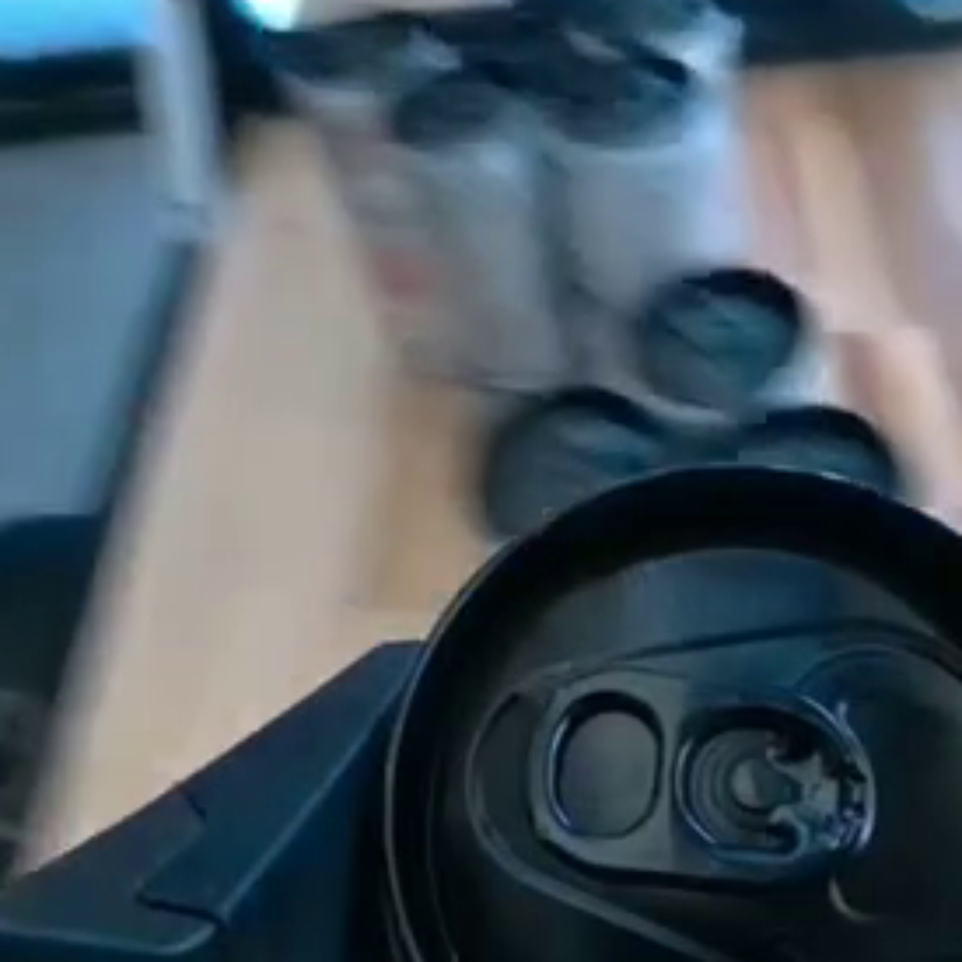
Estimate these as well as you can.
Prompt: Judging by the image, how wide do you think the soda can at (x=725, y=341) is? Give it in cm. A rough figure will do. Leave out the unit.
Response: 6

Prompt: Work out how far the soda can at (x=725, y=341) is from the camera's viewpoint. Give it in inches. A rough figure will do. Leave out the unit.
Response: 13

